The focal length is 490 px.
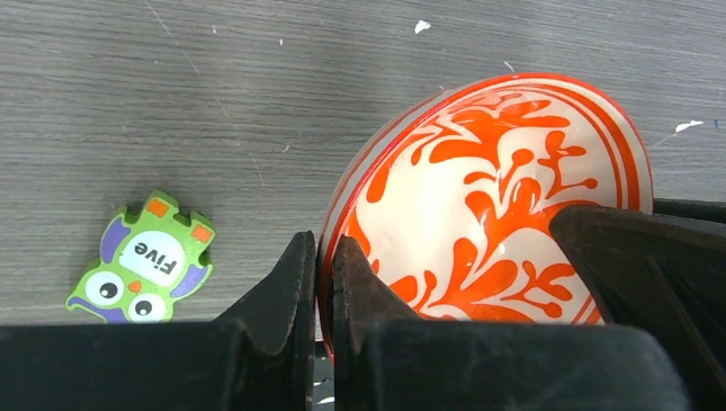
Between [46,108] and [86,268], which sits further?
[86,268]

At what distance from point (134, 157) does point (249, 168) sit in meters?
0.06

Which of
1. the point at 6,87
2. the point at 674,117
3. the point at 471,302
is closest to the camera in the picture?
the point at 471,302

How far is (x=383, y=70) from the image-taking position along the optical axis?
275 millimetres

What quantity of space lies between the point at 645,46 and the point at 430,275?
271 millimetres

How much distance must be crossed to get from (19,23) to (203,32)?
81 mm

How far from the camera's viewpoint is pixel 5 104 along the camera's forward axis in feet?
0.69

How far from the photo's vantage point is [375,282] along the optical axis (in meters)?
0.10

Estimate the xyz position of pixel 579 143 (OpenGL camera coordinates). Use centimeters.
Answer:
(7.3, 2.1, -16.9)

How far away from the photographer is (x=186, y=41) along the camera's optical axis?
0.23 m

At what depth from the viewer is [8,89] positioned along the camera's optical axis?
20.9 cm

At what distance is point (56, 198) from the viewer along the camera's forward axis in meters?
0.23

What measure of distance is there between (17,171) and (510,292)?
227mm

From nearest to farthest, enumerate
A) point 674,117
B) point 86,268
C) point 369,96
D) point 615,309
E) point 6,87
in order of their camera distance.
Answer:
point 615,309 → point 6,87 → point 86,268 → point 369,96 → point 674,117

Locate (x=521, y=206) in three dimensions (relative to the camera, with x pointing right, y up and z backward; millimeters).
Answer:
(58, 0, -182)

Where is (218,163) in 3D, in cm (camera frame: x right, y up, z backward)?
(-7.7, 2.2, -25.2)

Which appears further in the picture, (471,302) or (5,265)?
(5,265)

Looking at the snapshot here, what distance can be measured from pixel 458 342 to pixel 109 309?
239 millimetres

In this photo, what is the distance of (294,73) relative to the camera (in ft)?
0.84

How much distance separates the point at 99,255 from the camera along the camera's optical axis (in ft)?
0.73

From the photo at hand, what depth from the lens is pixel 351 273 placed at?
10.9cm

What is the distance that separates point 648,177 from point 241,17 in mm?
193

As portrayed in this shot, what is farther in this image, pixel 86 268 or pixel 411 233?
pixel 86 268
